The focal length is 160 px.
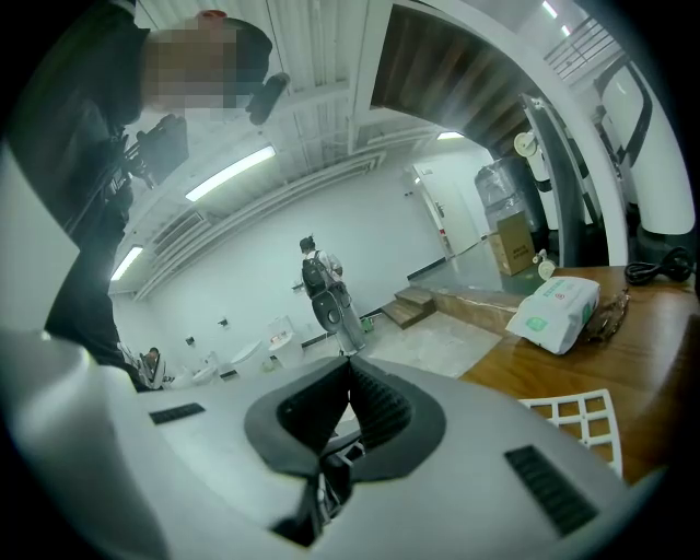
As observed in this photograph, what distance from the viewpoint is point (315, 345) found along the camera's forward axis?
279.2 centimetres

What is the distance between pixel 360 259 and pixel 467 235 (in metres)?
2.287

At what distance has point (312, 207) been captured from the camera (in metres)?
2.825

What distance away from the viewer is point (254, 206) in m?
2.402

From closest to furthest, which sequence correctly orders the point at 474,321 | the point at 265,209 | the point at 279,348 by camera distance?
the point at 474,321 → the point at 279,348 → the point at 265,209

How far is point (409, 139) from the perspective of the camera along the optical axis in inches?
88.66

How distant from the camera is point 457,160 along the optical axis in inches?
114.38

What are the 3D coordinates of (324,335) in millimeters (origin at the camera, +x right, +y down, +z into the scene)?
(-444, 1018, 2876)

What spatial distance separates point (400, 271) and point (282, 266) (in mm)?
2124

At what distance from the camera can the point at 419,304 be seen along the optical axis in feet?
6.507

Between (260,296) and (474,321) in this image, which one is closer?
(474,321)

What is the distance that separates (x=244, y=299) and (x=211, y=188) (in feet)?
6.491

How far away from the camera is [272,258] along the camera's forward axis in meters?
2.815

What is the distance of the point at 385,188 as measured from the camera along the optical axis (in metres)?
2.890

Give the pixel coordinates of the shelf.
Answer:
(580,417)

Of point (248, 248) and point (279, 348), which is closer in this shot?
point (279, 348)

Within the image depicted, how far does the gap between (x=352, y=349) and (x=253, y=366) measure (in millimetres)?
1810

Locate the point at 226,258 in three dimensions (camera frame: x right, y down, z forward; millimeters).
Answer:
(-2349, -389, 2757)
